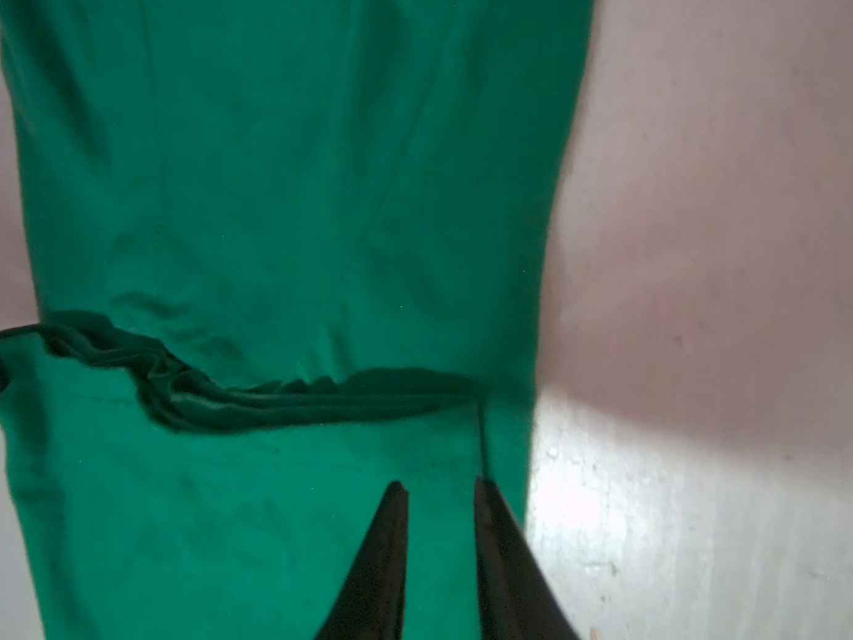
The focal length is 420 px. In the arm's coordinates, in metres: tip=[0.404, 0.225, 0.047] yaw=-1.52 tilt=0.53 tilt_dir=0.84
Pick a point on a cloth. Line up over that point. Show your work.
Cloth: at (292, 80)
Where the gripper would land: (475, 438)
Gap right in the image ≈ -0.055 m
Gap up in the image ≈ 0.100 m
Image right, in the arm's axes = (cos(yaw), sin(yaw)) = (cos(-1.52), sin(-1.52)) = (0.051, -0.999)
Image up, in the arm's axes = (-sin(yaw), cos(yaw)) = (0.999, 0.051)
Move = gap right × image right + gap up × image up = -0.055 × (0.051, -0.999) + 0.100 × (0.999, 0.051) = (0.097, 0.060) m
Goal = tip + move = (0.404, 0.225) + (0.097, 0.060) = (0.501, 0.285) m
Length of the move = √(0.097² + 0.060²) = 0.114 m
Lined up before the move (within 0.02 m)? 0.114 ≥ 0.02, so no
